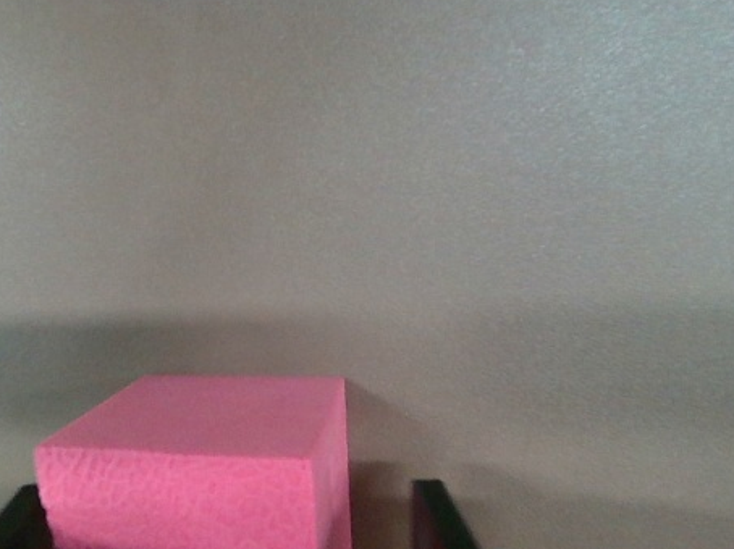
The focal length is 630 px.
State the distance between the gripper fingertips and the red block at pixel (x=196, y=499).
1.9 in
